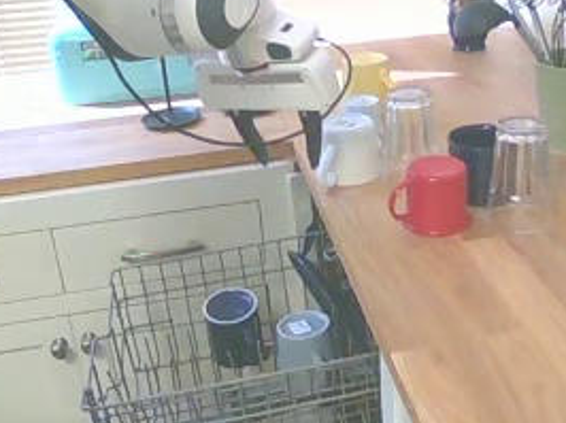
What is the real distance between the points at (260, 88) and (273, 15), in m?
0.100
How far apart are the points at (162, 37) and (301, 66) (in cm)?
17.5
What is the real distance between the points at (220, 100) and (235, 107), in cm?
2.2
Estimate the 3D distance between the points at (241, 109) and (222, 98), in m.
0.029
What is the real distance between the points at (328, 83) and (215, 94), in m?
0.169
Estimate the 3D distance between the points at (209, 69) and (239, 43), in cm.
9.4
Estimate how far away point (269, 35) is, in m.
1.010
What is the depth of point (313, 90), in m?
1.037
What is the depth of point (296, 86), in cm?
104.5
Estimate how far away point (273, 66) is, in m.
1.028
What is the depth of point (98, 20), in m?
0.925
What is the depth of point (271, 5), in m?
1.022
